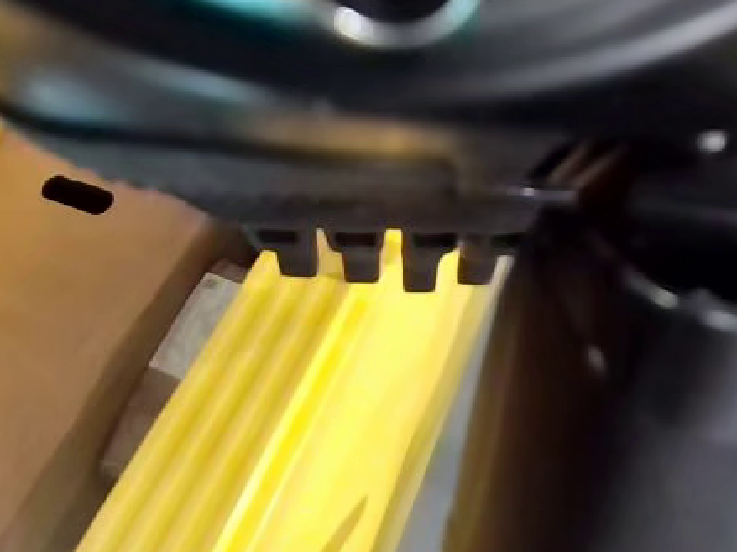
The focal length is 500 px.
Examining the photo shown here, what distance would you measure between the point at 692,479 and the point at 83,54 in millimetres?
65

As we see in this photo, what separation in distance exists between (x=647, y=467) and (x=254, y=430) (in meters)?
0.140

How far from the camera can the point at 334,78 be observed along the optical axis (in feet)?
0.153

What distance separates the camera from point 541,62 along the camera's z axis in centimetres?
4.4

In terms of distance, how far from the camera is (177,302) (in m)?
0.436

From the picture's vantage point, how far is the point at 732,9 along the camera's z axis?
1.62 inches

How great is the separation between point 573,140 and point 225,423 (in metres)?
0.147

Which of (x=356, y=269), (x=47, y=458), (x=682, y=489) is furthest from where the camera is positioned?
(x=47, y=458)

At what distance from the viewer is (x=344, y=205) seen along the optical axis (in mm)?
67

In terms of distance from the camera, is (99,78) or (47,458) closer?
(99,78)

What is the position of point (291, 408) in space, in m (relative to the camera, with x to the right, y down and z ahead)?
(-0.026, 0.045, 0.166)

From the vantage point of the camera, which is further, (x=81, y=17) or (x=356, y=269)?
(x=356, y=269)

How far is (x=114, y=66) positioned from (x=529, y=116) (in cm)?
3.7

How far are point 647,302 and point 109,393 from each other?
43.6cm

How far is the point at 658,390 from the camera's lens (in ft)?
0.133

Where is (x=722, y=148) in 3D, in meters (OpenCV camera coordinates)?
(0.035, -0.012, 0.049)

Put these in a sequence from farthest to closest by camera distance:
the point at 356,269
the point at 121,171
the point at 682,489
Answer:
1. the point at 356,269
2. the point at 121,171
3. the point at 682,489

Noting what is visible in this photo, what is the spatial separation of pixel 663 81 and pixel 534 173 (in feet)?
0.045

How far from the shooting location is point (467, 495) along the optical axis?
0.066m

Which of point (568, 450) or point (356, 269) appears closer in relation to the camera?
point (568, 450)

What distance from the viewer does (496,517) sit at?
0.057 meters

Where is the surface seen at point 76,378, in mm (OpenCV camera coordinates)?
(-235, 84, 411)

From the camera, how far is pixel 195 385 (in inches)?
6.80
